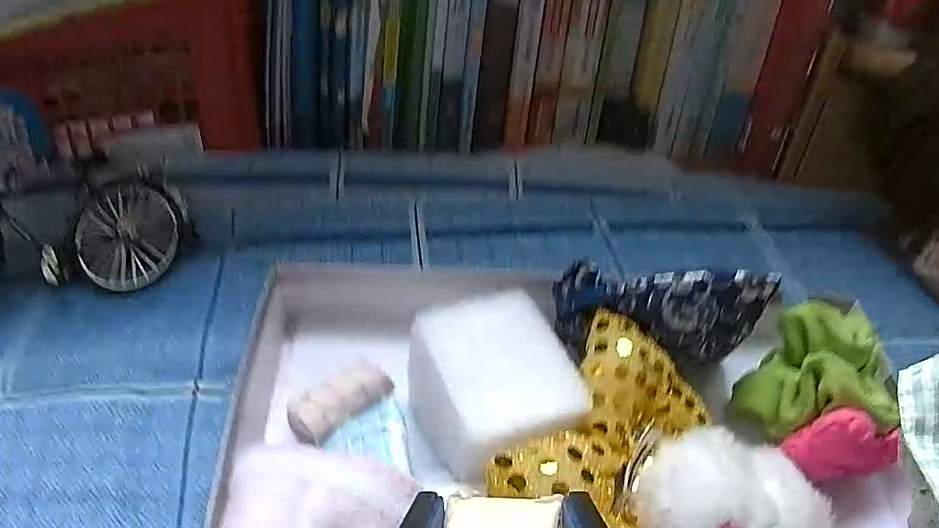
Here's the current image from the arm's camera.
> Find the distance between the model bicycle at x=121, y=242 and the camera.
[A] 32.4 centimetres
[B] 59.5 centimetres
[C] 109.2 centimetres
A
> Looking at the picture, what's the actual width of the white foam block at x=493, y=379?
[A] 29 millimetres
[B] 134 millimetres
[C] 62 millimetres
C
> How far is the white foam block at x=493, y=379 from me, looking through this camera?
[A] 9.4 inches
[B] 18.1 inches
A
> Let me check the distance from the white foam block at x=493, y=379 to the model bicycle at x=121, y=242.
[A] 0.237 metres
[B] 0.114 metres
A
